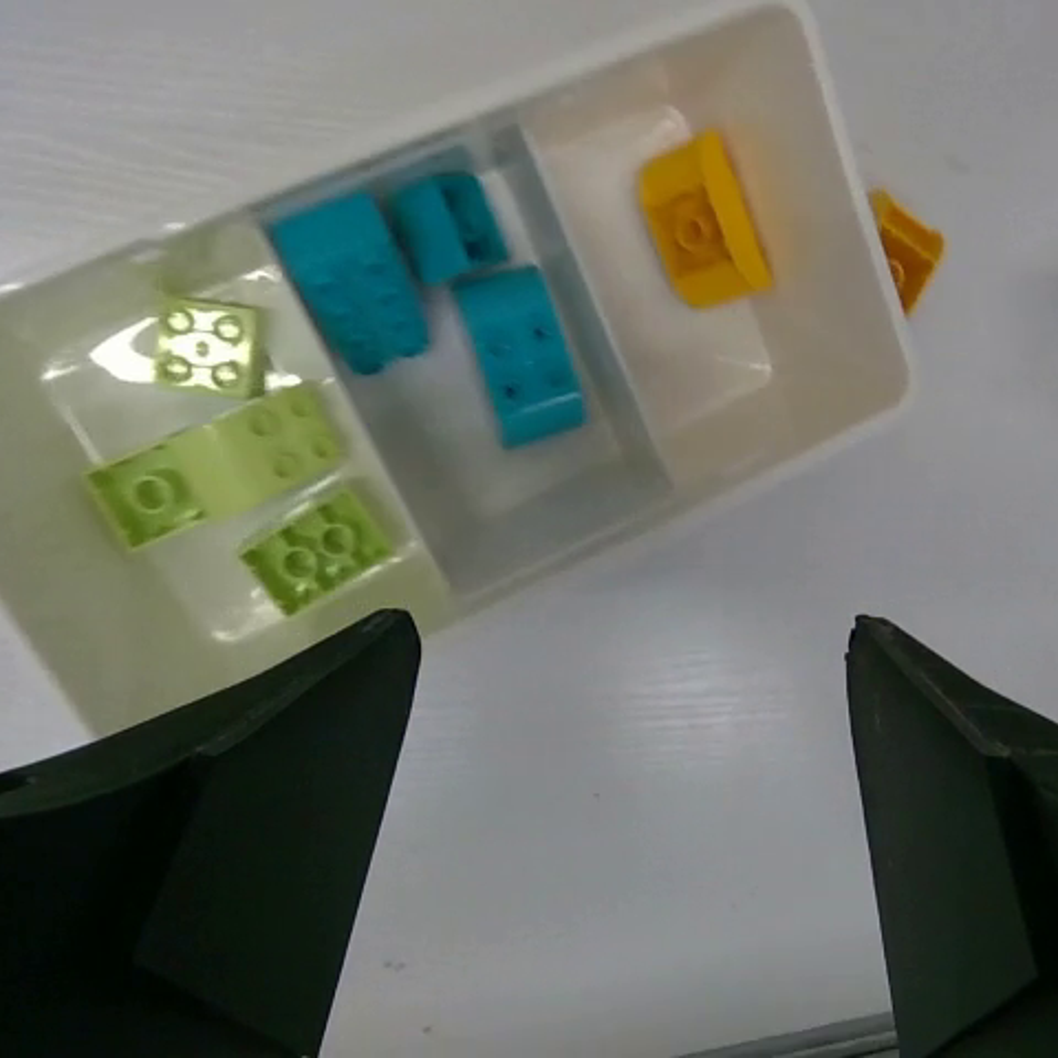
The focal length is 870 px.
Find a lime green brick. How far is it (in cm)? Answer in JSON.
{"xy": [327, 545], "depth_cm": 32.4}
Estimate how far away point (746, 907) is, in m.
0.44
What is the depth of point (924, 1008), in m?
0.10
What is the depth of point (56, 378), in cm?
30.1
